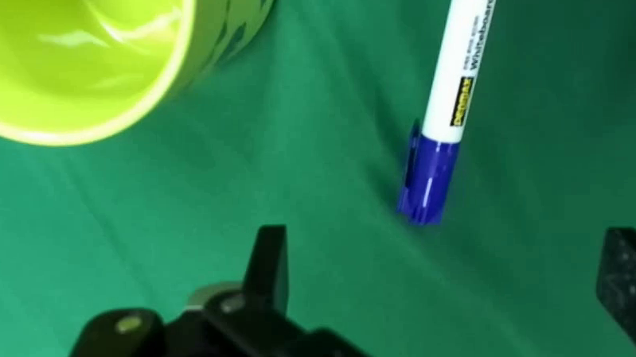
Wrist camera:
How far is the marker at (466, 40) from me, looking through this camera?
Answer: 0.210 m.
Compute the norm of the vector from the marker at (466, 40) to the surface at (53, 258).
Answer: 0.217 m.
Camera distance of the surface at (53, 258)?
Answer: 0.288 m.
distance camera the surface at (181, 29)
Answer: 0.139 m.
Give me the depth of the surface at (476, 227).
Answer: 0.249 m.
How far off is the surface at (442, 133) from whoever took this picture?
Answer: 0.224 m.
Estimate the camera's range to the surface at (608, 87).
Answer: 0.219 m.
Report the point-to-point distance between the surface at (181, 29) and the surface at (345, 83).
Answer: 0.104 m.
